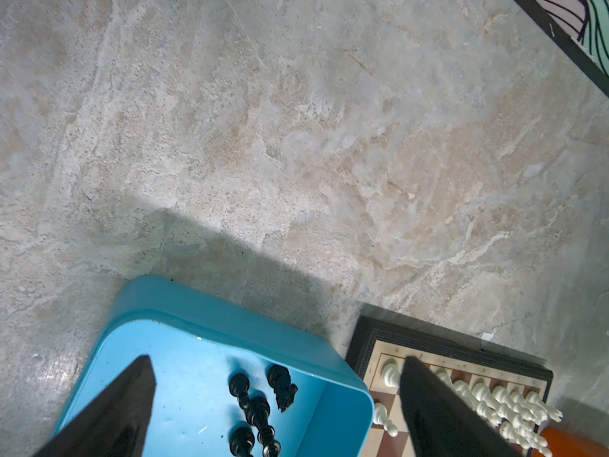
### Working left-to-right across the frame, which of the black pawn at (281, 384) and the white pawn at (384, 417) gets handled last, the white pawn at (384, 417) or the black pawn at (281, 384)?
The white pawn

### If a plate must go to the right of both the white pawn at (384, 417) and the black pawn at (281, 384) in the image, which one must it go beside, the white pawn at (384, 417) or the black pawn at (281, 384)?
The white pawn

